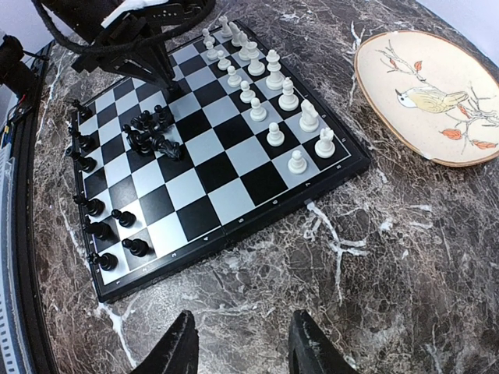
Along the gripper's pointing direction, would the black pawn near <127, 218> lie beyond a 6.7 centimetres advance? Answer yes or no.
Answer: yes
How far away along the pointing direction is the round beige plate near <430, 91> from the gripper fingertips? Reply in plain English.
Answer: 20.0 centimetres forward.
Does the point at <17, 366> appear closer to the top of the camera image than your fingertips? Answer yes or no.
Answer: No.
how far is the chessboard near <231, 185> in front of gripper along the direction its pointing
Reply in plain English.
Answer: Roughly 15.0 centimetres.
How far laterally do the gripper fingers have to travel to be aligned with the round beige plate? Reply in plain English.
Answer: My estimate is 21.2 centimetres right.
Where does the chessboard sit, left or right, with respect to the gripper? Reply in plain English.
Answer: left
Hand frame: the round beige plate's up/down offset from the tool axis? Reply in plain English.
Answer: Just 8.3 centimetres up.
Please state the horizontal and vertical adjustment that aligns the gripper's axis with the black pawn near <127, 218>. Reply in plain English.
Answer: Shift 10.9 centimetres left and 4.0 centimetres down.
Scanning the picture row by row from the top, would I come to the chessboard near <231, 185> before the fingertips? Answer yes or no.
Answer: Yes.
